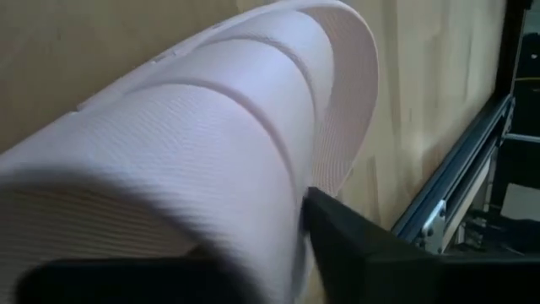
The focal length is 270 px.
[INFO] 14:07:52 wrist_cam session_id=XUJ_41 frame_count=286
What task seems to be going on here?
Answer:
Handling or folding a soft, pale mat-like item
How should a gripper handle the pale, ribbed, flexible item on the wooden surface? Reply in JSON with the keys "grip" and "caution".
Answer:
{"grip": "pinch an edge gently", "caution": "avoid pulling hard or creasing it"}
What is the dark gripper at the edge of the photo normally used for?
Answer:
Grasping and moving objects
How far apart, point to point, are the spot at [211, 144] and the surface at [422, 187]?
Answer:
29.0 cm
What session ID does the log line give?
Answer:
XUJ_41
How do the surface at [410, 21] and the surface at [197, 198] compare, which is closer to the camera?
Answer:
The surface at [197, 198]
